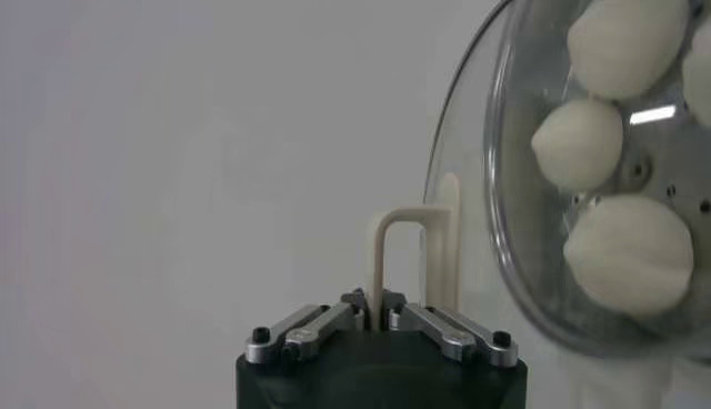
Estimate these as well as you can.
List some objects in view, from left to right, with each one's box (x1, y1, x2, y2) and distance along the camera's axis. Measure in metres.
- white steamed bun: [532, 100, 623, 191], 0.278 m
- white steamed bun: [568, 0, 690, 99], 0.225 m

